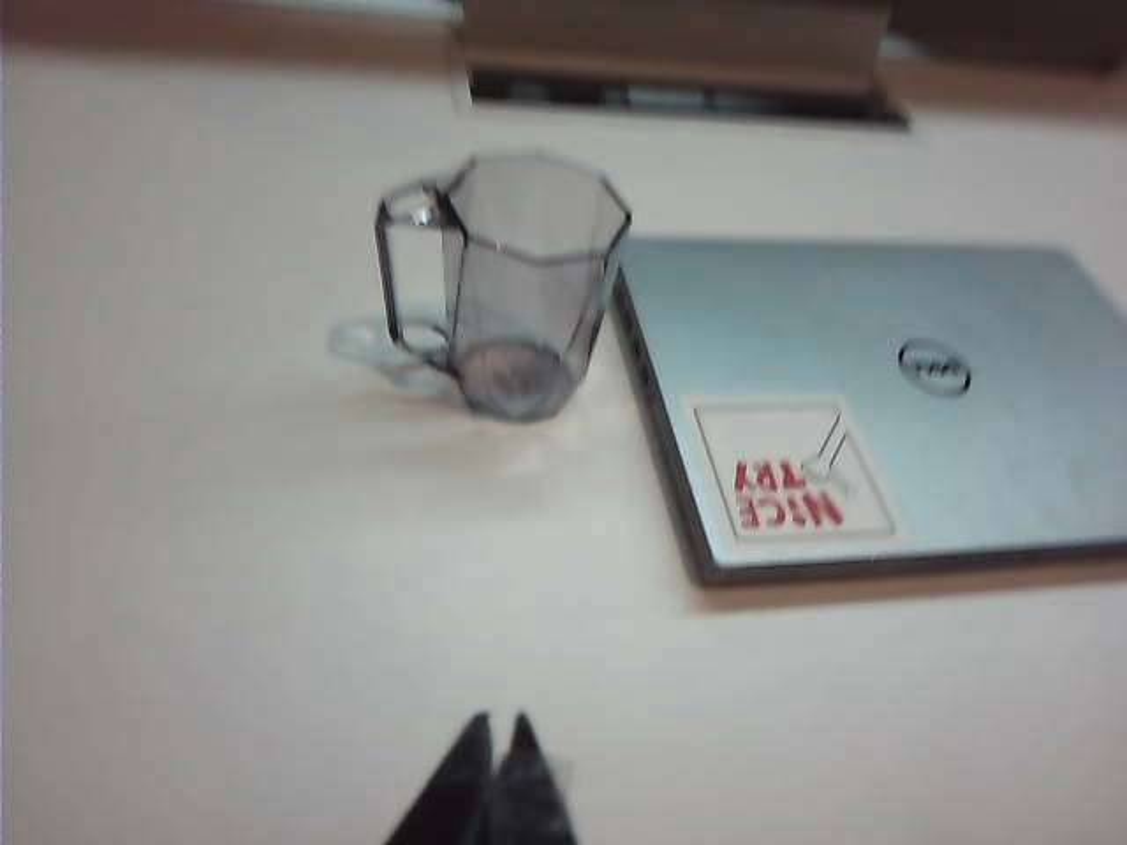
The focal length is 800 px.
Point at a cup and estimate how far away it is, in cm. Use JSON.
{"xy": [534, 224], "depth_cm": 37.7}
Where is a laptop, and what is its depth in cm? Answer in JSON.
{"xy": [867, 405], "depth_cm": 41.2}
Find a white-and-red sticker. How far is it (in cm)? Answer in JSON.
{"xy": [788, 458], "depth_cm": 37.9}
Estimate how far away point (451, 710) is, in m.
0.298
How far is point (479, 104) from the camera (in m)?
0.599
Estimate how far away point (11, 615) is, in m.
0.297
